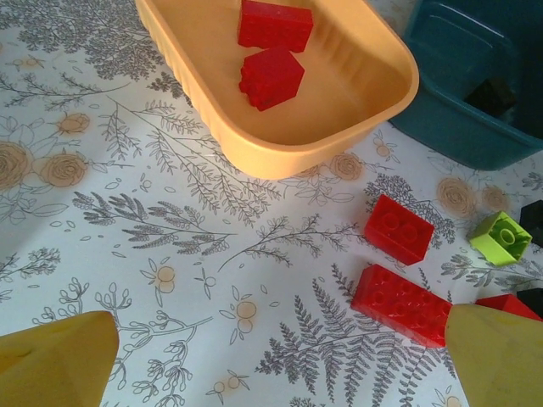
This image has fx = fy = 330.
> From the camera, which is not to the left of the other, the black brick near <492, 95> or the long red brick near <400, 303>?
The black brick.
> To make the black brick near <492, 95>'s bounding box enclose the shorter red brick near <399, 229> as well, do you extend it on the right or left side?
Left.
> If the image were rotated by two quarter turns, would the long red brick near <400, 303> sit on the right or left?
Left.
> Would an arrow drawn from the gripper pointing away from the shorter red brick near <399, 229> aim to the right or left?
Left.
